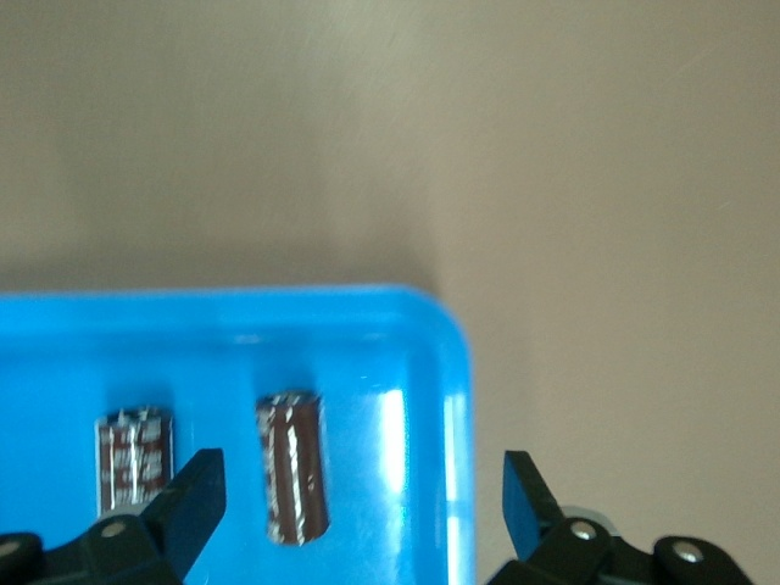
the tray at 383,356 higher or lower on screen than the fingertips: higher
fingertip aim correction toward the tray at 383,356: 0.5 cm to the right, 2.8 cm up
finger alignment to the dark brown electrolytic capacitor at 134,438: 9.7 cm to the left, 0.2 cm up
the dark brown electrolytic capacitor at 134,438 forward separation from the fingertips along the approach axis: 2.9 cm
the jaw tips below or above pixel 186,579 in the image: above
